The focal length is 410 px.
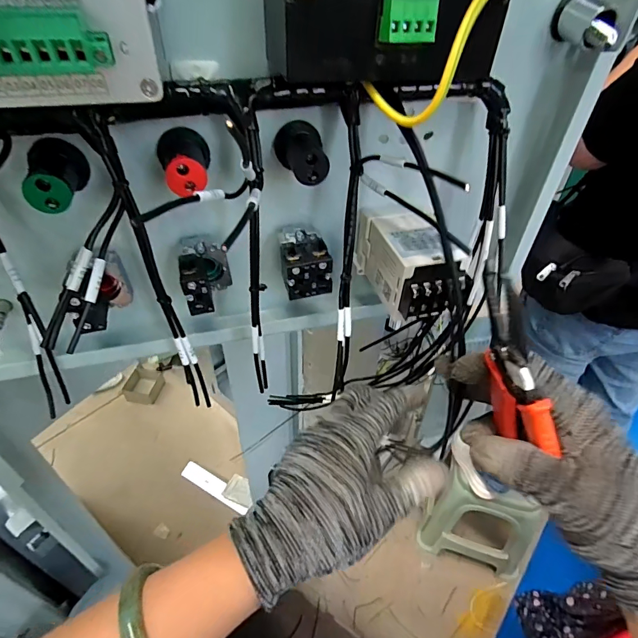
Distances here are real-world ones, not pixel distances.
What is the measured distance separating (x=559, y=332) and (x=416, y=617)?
115.8 centimetres

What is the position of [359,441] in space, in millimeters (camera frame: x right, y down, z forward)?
(24, 74, 247)

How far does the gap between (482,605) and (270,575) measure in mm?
1637

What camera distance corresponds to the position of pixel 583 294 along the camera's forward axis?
0.70m

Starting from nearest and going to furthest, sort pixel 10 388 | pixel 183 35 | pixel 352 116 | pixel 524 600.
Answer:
pixel 183 35
pixel 352 116
pixel 10 388
pixel 524 600

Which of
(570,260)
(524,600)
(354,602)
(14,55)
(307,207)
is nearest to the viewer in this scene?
(14,55)

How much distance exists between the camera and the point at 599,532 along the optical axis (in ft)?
0.62

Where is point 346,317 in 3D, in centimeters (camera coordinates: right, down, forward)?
(1.8, -0.1, 27.7)

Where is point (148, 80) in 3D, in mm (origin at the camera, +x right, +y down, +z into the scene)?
(-60, -84, 144)

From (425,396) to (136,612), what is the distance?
215mm

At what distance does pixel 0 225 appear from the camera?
235mm

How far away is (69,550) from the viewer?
463 millimetres

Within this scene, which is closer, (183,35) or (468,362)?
(183,35)

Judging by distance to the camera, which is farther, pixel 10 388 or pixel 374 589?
pixel 374 589

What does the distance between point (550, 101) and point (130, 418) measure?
215.1cm

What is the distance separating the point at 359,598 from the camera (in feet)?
4.86

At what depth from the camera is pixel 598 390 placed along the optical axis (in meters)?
0.97

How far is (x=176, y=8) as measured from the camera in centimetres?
19.4

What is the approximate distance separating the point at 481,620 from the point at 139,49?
184.1 cm

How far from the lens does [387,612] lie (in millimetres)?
1433

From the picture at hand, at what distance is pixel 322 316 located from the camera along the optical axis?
1.037 feet

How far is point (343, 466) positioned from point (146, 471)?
6.627ft
